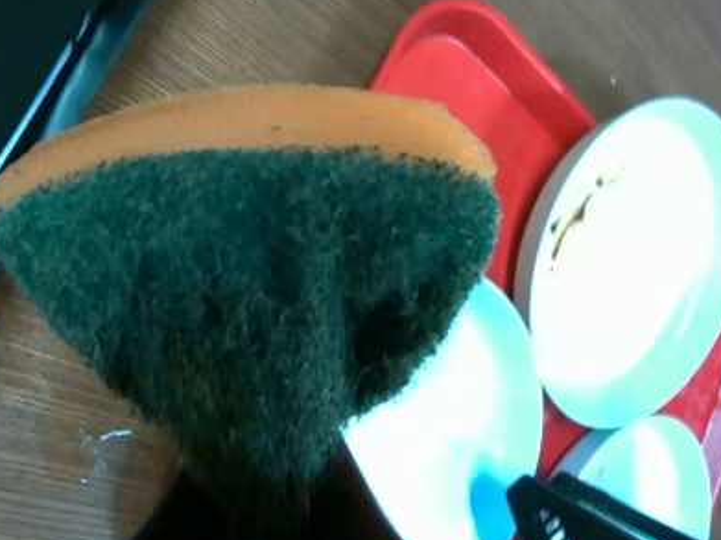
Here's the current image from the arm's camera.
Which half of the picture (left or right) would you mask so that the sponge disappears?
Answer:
left
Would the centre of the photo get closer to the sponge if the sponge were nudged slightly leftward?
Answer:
no
